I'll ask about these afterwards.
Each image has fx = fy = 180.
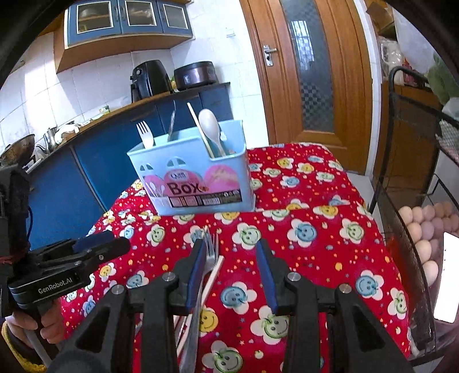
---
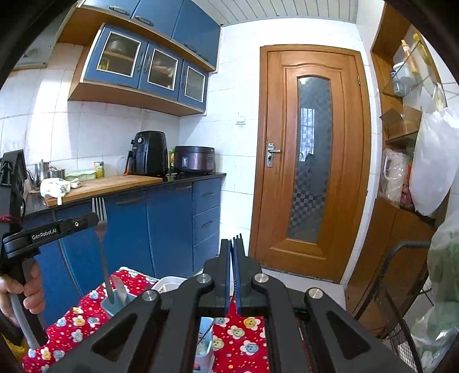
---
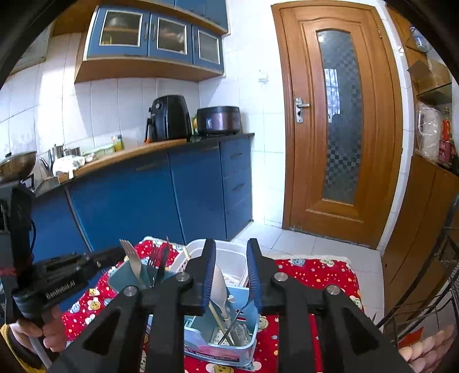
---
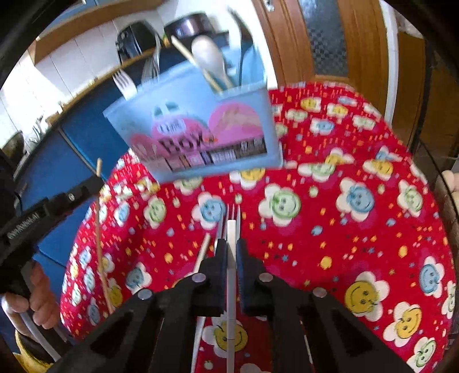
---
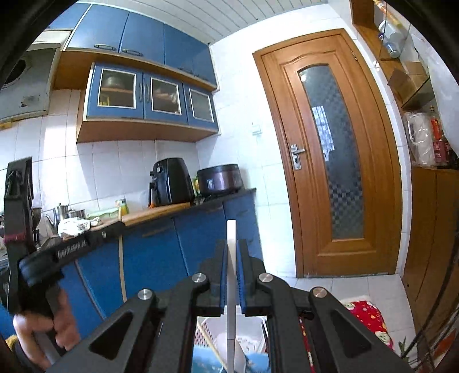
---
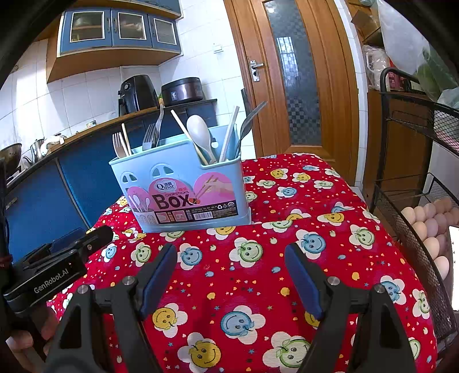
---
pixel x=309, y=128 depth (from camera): 45.8 inches
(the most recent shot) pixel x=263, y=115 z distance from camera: 48.5 inches
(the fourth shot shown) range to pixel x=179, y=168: 8.3 inches
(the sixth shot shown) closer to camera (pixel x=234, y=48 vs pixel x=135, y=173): pixel x=135, y=173
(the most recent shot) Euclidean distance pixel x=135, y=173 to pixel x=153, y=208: 2.2 inches
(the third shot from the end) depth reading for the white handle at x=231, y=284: 4.3 inches
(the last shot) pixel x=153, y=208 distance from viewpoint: 9.4 inches
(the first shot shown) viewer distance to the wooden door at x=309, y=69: 35.3 inches
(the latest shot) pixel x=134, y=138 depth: 27.2 inches
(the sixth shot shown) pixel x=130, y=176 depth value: 8.5 inches
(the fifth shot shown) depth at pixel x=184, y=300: 2.6 inches
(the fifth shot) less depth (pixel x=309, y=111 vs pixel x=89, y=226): pixel x=89, y=226
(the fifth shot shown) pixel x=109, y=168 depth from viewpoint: 36.8 inches
